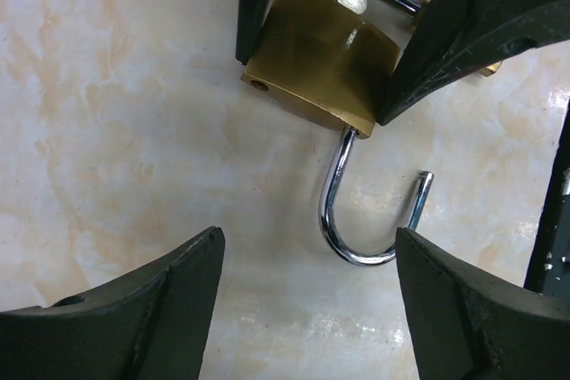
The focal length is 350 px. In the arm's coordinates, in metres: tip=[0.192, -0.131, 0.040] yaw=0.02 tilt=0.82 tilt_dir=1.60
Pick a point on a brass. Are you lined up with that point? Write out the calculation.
Brass: pixel (322, 63)
Spot straight below the gripper: (310, 225)
Gap right in the image ~ 0.006 m
Gap up in the image ~ 0.076 m
Image right, in the arm's axes = (cos(yaw), sin(yaw)) = (cos(0.02), sin(0.02)) = (1.000, 0.020)
Image up, in the arm's axes = (-sin(yaw), cos(yaw)) = (-0.020, 1.000)
Move = gap right * image right + gap up * image up = 0.006 * (1.000, 0.020) + 0.076 * (-0.020, 1.000) = (0.004, 0.076) m
New position = tip + move = (0.192, -0.131) + (0.004, 0.076) = (0.196, -0.055) m
Length of the move = sqrt(0.004**2 + 0.076**2) = 0.076 m
Lined up (within 0.02 m)? 0.076 >= 0.02, so no
